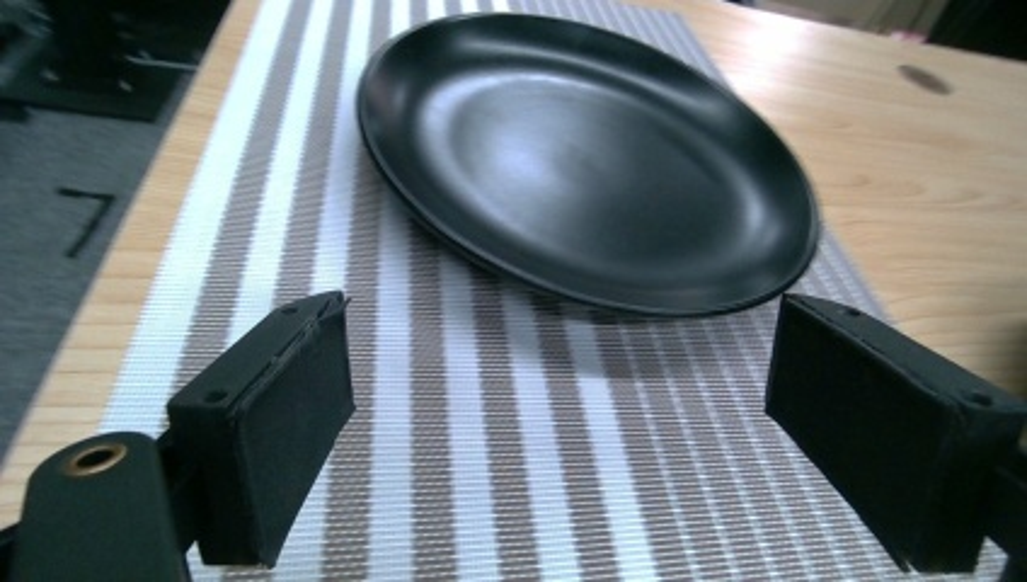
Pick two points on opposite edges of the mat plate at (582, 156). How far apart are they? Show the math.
Physical span: about 19.8 cm
Edges: (362, 76), (814, 250)
Span in pixels = sqrt((814 - 362)^2 + (250 - 76)^2) = 484 px
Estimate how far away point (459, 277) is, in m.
0.199
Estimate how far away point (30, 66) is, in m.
1.123
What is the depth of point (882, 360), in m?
0.073
